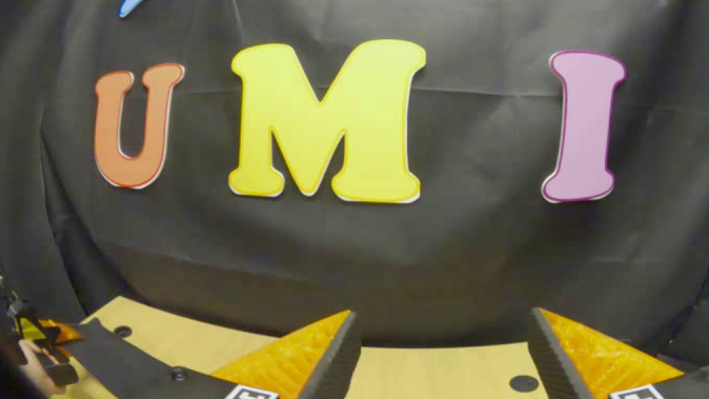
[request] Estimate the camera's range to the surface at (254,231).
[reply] about 0.646m
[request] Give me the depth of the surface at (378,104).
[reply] about 0.552m
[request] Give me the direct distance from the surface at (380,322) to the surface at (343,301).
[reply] about 0.090m
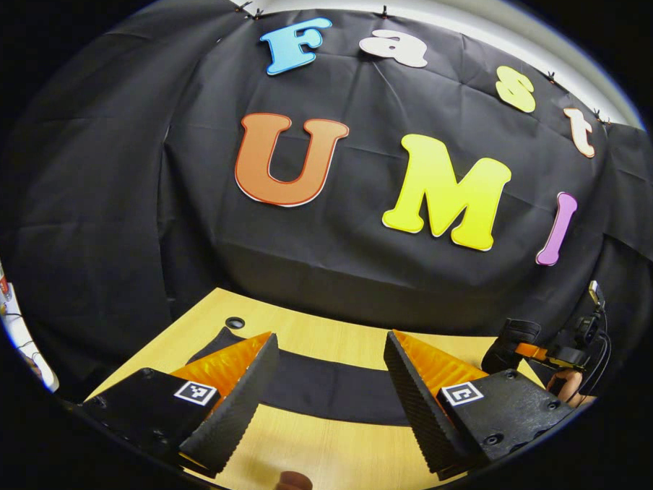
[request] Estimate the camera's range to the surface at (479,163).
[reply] about 0.515m
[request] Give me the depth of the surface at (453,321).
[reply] about 0.647m
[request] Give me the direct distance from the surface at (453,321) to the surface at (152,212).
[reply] about 1.108m
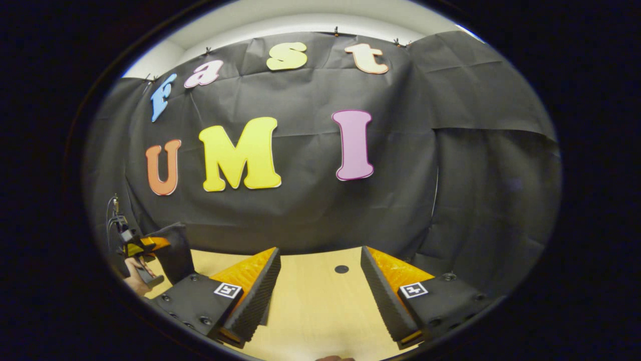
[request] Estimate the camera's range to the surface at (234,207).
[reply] about 0.598m
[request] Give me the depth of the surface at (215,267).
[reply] about 0.509m
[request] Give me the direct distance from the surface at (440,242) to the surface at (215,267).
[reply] about 1.171m
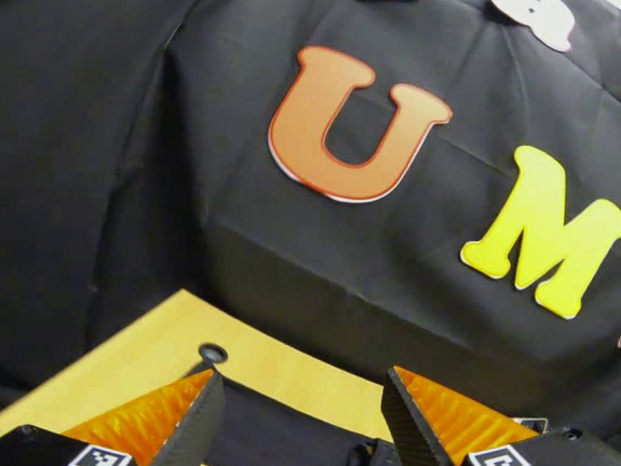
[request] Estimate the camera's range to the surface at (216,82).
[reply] about 0.615m
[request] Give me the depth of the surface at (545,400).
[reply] about 0.637m
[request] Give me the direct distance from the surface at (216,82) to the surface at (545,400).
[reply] about 1.146m
